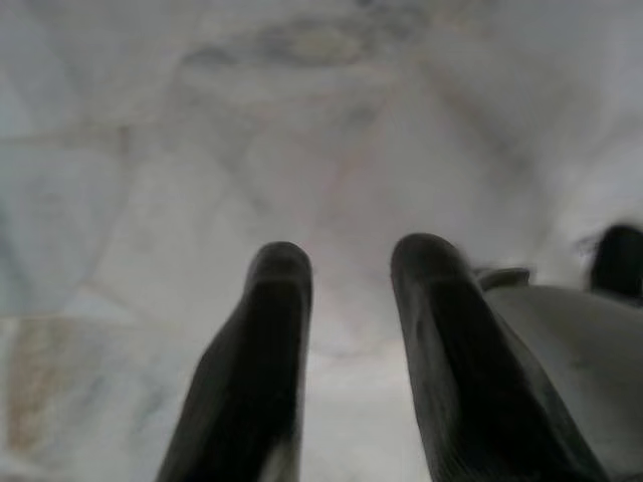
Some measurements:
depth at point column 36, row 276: 0.80 metres
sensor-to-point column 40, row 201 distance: 0.83 metres
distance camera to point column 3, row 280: 0.82 metres
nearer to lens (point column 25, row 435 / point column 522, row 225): point column 522, row 225
